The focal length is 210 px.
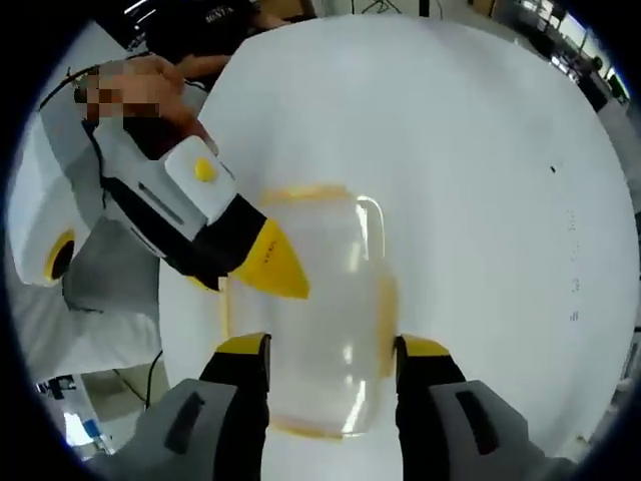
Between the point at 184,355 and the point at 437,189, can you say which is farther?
the point at 184,355

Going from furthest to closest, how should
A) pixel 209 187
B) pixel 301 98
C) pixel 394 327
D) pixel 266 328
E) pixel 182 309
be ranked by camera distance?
pixel 301 98, pixel 182 309, pixel 266 328, pixel 394 327, pixel 209 187

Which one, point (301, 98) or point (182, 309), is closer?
point (182, 309)

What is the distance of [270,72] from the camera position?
0.28 metres

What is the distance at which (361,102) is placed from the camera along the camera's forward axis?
22.5 cm

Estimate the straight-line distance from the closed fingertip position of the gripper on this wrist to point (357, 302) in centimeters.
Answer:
6.1

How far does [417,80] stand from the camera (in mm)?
219

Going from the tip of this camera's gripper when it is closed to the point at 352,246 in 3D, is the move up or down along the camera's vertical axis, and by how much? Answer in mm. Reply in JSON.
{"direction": "up", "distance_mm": 54}

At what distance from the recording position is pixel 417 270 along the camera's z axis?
18.2 cm

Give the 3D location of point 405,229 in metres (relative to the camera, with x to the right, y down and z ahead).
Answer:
(0.072, -0.013, 0.190)

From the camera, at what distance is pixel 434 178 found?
0.19 m

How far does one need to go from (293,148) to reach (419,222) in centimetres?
16.1

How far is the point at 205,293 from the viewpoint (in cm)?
21.7

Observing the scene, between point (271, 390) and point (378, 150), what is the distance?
0.932ft

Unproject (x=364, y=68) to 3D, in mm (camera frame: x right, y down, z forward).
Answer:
(54, -268, 238)

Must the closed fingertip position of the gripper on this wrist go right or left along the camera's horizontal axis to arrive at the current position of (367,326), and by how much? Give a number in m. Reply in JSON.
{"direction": "right", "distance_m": 0.024}

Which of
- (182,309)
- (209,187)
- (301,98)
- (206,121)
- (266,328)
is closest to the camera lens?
(209,187)

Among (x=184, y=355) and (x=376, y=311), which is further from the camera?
(x=184, y=355)

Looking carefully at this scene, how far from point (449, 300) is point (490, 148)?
19.0cm

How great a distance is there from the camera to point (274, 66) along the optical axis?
0.28 meters

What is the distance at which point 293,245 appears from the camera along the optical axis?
20.7 cm

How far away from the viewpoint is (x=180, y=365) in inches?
8.22

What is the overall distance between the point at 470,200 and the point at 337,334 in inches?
7.43

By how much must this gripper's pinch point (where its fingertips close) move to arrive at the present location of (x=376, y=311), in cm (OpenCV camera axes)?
(3.2, 0.5, 5.5)

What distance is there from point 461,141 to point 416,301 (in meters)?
0.19

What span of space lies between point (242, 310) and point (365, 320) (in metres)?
0.13

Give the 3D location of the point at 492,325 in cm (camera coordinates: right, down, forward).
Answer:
(16.5, 8.2, 15.5)
